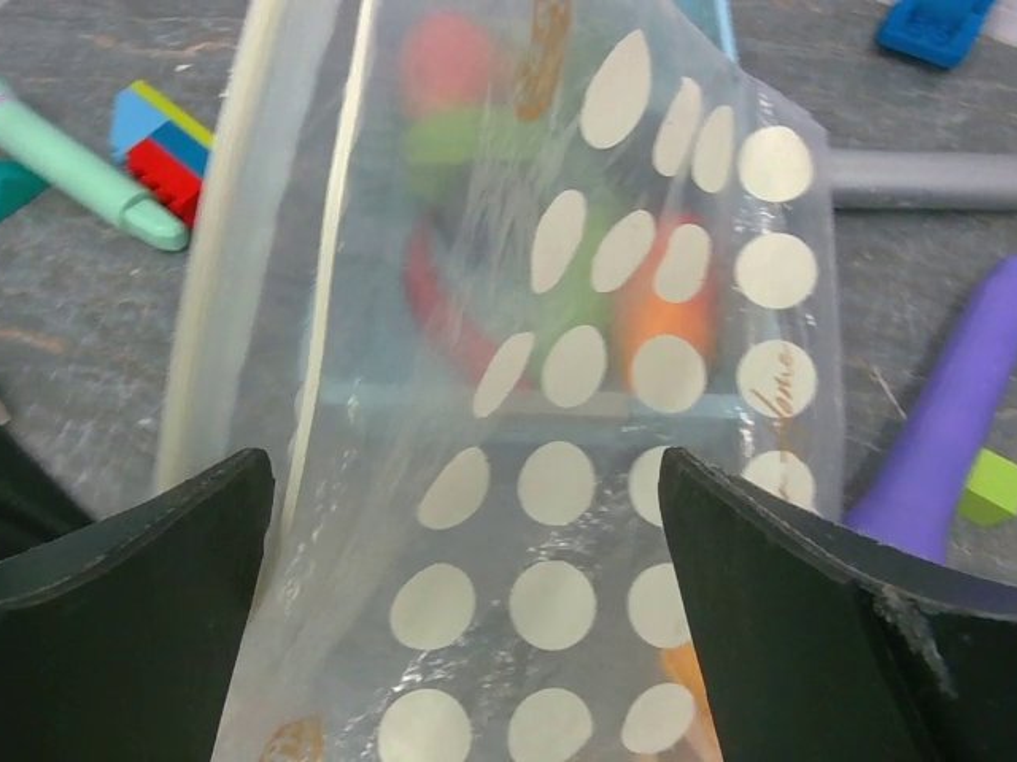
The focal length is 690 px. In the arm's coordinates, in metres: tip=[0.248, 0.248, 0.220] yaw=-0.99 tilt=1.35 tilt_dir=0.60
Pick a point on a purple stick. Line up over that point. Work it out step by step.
Purple stick: at (954, 397)
Going straight down, the gripper lands at: (494, 607)
Gap right in the image ≈ 0.227 m
Gap up in the image ≈ 0.093 m
Image right, in the arm's axes = (cos(yaw), sin(yaw)) = (cos(-0.99), sin(-0.99)) = (0.549, -0.836)
Image up, in the arm's axes = (-sin(yaw), cos(yaw)) = (0.836, 0.549)
Move = gap right × image right + gap up × image up = 0.227 × (0.549, -0.836) + 0.093 × (0.836, 0.549) = (0.202, -0.139) m
Goal = tip + move = (0.248, 0.248) + (0.202, -0.139) = (0.450, 0.109) m
Length of the move = √(0.202² + (-0.139)²) = 0.245 m
Already lined up (within 0.02 m)? 0.245 ≥ 0.02, so no
